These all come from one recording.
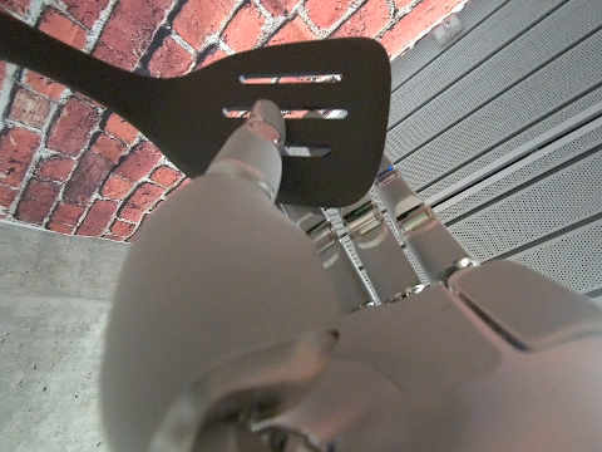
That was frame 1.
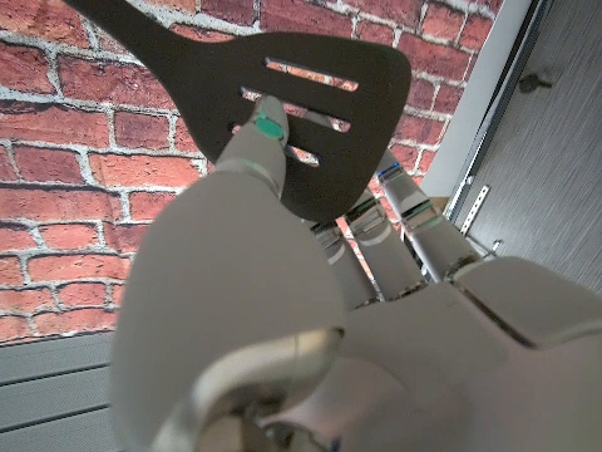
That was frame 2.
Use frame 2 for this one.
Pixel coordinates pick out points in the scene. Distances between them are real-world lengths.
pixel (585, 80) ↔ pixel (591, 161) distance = 29.6 cm
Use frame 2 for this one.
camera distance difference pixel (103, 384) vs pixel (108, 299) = 72.3 cm
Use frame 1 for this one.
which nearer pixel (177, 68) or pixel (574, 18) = pixel (177, 68)
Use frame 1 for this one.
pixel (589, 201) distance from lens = 98.7 cm
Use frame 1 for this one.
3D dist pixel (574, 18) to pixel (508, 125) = 45.2 cm
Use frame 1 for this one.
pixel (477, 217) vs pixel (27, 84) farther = pixel (477, 217)
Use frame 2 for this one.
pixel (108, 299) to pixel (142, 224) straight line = 20.5 cm
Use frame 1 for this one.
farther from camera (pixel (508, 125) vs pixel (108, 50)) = pixel (508, 125)
